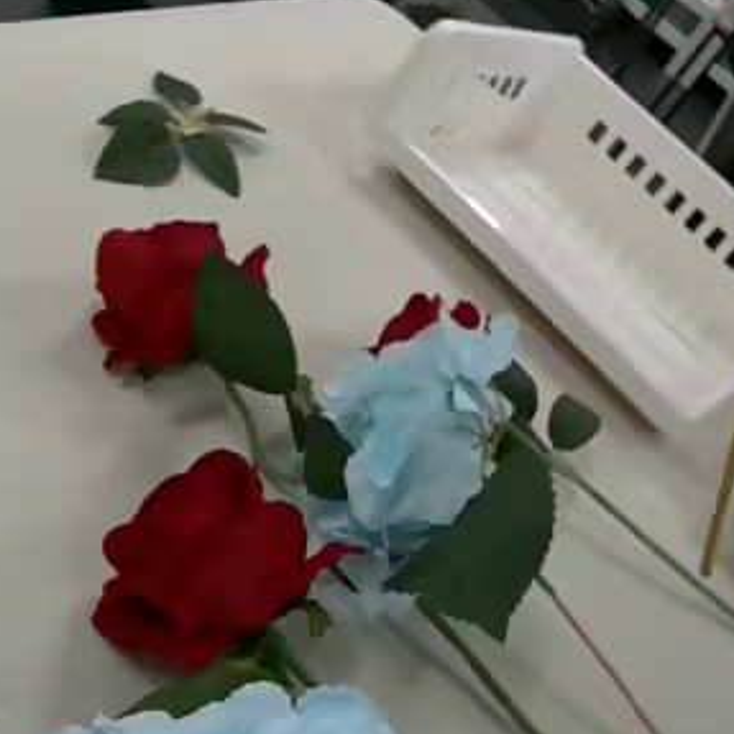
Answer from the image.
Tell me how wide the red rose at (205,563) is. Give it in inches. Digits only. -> 2.9
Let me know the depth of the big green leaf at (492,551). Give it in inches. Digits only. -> 15.7
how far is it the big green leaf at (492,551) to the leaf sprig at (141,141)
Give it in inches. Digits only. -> 14.4
